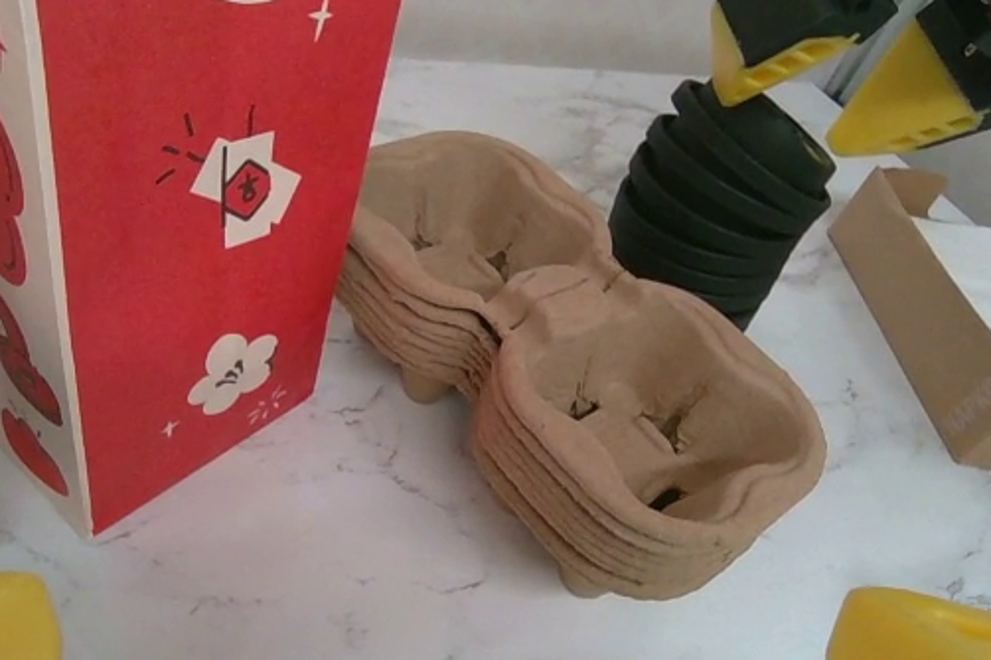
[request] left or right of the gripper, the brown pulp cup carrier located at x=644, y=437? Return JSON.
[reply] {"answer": "right"}
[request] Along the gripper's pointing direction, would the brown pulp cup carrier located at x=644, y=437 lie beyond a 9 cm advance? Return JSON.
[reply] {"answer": true}
